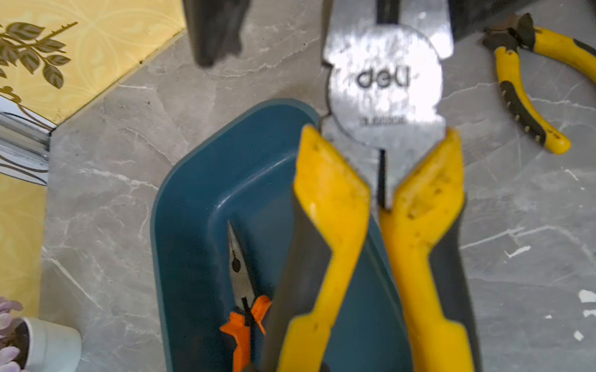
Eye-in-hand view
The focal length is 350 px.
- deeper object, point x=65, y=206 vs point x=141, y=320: point x=65, y=206
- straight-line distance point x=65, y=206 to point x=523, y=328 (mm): 519
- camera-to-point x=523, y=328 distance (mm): 217
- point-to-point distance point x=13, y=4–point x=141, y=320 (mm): 390
